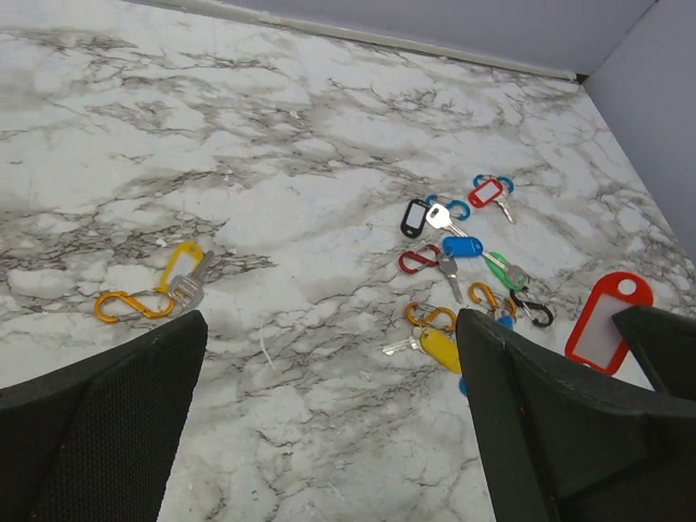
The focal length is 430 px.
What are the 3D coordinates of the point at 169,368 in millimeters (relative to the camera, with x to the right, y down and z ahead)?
(-50, 28, 117)

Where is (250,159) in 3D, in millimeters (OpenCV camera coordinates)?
(-96, -102, 405)

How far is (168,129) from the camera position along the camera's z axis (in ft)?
1.282

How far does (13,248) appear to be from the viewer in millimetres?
298

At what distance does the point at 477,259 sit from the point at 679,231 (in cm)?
37.7

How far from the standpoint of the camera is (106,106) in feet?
1.250

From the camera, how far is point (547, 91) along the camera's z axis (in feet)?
2.157

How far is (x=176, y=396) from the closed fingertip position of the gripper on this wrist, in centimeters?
5.4

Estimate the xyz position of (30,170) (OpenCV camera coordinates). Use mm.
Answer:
(-251, -75, 330)

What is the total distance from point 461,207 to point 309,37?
0.944 feet

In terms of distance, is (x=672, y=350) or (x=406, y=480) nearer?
(x=672, y=350)

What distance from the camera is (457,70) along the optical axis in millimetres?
603

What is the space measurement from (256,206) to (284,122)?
0.115m

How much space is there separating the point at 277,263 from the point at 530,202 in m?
0.322

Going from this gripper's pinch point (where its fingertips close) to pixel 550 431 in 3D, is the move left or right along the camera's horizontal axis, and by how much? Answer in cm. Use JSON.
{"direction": "right", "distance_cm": 4.6}

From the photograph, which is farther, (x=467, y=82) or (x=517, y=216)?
(x=467, y=82)

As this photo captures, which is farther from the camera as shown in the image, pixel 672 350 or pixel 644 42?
pixel 644 42

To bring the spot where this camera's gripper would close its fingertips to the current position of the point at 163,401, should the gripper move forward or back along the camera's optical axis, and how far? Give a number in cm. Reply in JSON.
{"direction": "back", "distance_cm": 3.6}

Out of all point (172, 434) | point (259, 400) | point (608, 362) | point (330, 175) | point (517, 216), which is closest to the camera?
point (172, 434)

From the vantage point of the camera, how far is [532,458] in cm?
8.9

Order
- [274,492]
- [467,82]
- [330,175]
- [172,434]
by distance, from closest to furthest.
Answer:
1. [172,434]
2. [274,492]
3. [330,175]
4. [467,82]

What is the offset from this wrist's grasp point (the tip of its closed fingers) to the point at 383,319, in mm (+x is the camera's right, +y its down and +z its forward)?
(34, 26, 218)

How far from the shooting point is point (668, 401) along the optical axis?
69 mm

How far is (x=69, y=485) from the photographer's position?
75mm

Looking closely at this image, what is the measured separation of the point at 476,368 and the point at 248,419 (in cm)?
21.4

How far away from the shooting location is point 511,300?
16.70 inches

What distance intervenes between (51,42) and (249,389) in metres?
0.375
